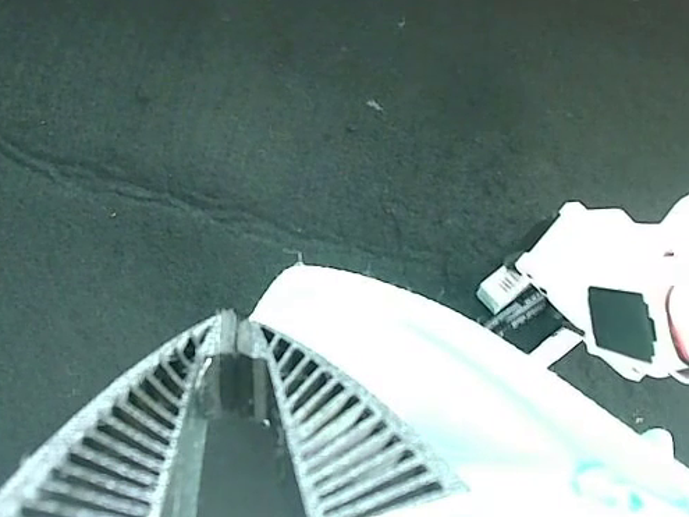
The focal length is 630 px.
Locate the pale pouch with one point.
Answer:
(455, 396)

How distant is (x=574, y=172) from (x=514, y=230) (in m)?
0.038

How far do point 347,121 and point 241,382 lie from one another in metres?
0.243

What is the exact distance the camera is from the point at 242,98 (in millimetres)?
363

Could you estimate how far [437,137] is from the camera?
329 millimetres

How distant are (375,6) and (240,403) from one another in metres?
0.284

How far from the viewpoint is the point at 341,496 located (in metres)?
0.088

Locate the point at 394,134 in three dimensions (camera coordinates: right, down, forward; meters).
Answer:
(0.026, -0.065, 0.335)

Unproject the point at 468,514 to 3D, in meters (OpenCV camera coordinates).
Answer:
(0.016, 0.032, 0.082)

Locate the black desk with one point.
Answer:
(149, 68)

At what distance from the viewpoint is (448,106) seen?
33.0cm

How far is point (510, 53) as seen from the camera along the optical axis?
0.325m

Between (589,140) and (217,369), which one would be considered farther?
(589,140)

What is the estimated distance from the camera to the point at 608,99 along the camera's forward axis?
0.309 m

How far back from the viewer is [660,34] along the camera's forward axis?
1.010ft

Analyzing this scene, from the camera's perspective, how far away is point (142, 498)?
86mm

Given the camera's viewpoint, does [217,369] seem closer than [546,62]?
Yes

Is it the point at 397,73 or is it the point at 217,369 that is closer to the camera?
the point at 217,369
